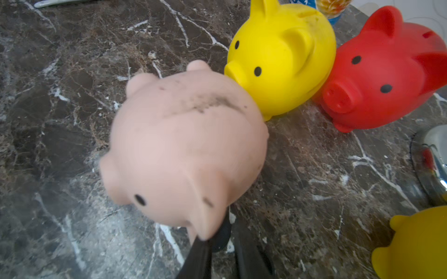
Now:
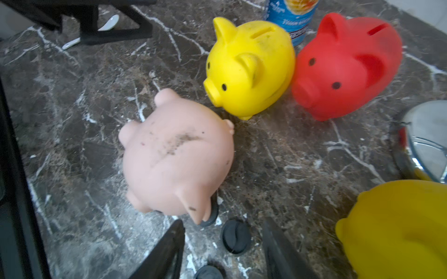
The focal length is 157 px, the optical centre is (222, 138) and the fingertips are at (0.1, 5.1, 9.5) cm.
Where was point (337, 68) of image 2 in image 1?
[391, 68]
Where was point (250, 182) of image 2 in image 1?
[270, 196]
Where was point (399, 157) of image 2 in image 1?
[424, 179]
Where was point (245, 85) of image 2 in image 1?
[287, 71]
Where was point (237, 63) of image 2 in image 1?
[283, 41]
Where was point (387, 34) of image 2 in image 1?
[439, 41]
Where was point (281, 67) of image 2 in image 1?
[325, 59]
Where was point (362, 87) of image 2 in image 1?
[415, 94]
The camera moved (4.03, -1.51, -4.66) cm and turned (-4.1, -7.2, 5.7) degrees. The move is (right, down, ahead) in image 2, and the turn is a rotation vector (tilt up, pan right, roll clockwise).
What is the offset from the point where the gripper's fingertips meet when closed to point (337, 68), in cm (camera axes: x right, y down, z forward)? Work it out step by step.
Match in image 1: (391, 68)
Lens distortion: small
With the camera's turn undone = (391, 68) rotated by (4.1, 7.2, -5.7) degrees = (439, 19)
Shift in x = 439 − 337 = 102 px
Pixels from centre = 439 − 222 = 217 px
Depth = (focal length × move right − pixels from centre × move ahead) / shift = (157 × 4.03 − 217 × (-4.66)) / 102 = (632.71 − (-1011.22)) / 102 = 1643.93 / 102 = 16.1 cm
Right of the camera ≈ 11.9 cm
Down from the camera ≈ -6.8 cm
Offset = (right, down, depth) − fingertips = (11.9, -6.8, 16.1) − (0.1, 5.1, 9.5) = (11.8, -11.9, 6.6) cm
Between the fingers? no
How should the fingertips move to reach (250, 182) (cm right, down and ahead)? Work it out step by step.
Match in image 1: (270, 196)
Lens distortion: small
With the camera's turn undone = (270, 196) rotated by (4.1, 7.2, -5.7) degrees = (296, 180)
Shift in x = 296 − 250 = 46 px
Pixels from centre = 296 − 222 = 74 px
Depth = (focal length × move right − pixels from centre × move ahead) / shift = (157 × 4.03 − 74 × (-4.66)) / 46 = (632.71 − (-344.84)) / 46 = 977.55 / 46 = 21.3 cm
Right of the camera ≈ 3.8 cm
Down from the camera ≈ 5.6 cm
Offset = (right, down, depth) − fingertips = (3.8, 5.6, 21.3) − (0.1, 5.1, 9.5) = (3.7, 0.5, 11.8) cm
Between the fingers? no
